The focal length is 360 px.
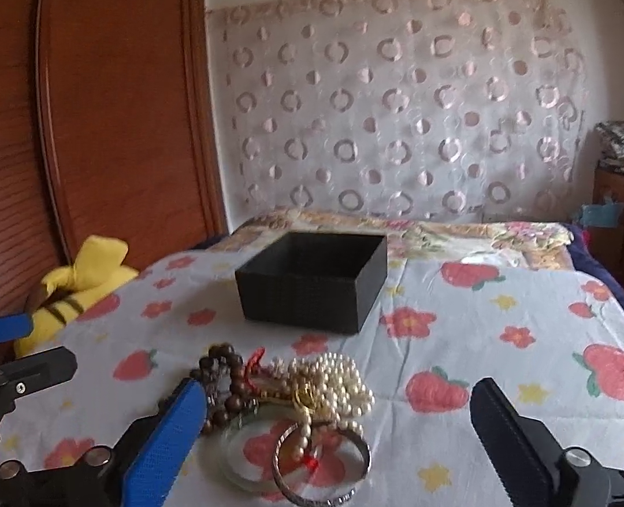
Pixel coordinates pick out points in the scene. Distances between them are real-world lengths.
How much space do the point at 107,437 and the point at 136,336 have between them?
0.15 metres

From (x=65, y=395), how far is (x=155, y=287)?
0.765 feet

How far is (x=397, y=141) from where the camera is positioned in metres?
2.04

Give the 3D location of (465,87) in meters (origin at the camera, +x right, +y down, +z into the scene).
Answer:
(0.869, -0.994, 1.787)

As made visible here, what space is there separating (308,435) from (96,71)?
115.7cm

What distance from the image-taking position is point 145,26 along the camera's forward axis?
3.275 ft

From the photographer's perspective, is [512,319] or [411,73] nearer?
[512,319]

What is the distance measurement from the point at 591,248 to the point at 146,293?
187.7 cm

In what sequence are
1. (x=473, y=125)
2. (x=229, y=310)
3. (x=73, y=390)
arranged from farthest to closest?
(x=473, y=125), (x=229, y=310), (x=73, y=390)

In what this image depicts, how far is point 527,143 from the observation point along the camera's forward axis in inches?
69.18

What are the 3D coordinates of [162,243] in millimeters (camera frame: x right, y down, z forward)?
(-549, -44, 1232)

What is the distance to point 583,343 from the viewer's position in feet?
0.84

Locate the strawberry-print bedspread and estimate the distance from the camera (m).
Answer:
[483,476], 0.165 m

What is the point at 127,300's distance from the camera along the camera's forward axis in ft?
1.49

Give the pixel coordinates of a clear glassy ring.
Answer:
[239,461]

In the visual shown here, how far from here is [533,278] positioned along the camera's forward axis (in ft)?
1.26

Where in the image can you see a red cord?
(256, 360)

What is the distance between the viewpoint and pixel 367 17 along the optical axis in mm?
1802

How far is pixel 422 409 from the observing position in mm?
227

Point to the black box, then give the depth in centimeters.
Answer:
[311,282], 32.0 centimeters

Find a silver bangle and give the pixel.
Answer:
(323, 467)

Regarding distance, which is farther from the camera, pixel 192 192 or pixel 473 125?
pixel 473 125
